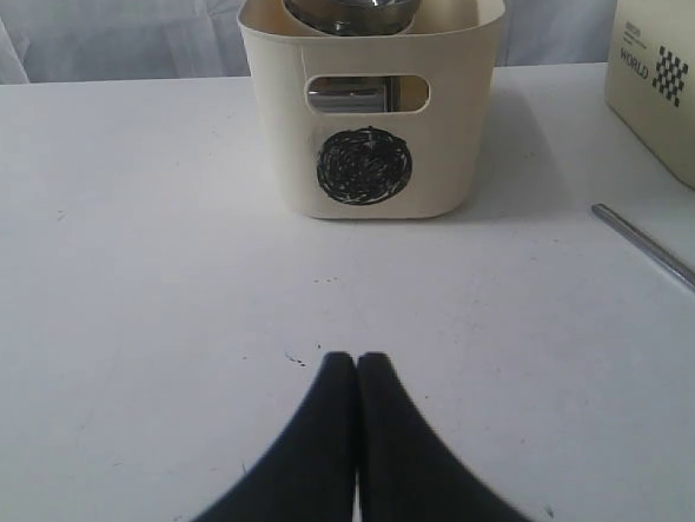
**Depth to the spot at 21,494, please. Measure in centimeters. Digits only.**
27.3

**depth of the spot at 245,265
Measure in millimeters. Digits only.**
405

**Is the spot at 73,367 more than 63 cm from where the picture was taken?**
no

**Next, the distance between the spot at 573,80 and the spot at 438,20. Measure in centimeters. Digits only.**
18.6

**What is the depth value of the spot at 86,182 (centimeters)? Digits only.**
50.9

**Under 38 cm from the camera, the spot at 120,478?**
yes

